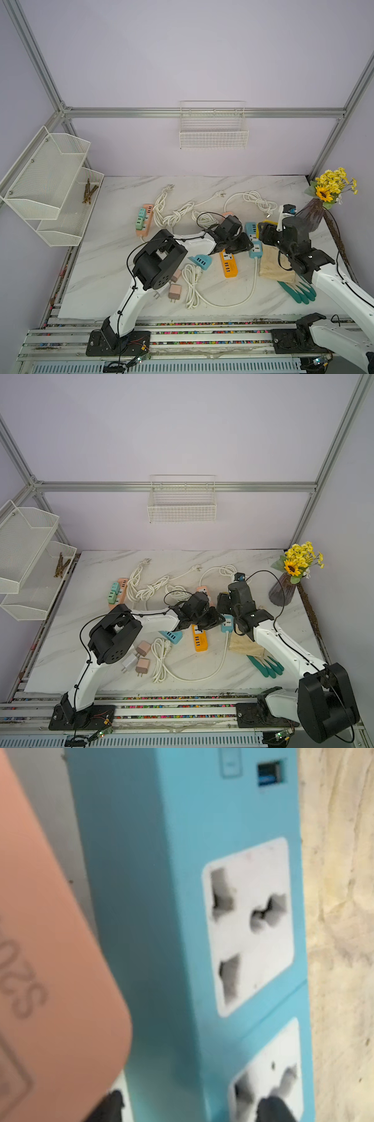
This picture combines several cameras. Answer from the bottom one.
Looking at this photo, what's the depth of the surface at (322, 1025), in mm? 169
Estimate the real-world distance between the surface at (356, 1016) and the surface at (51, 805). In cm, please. 16.9
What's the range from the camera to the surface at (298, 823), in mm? 105
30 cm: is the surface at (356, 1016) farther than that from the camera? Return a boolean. false
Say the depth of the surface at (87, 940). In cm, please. 6.6
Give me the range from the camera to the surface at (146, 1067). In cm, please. 10.6
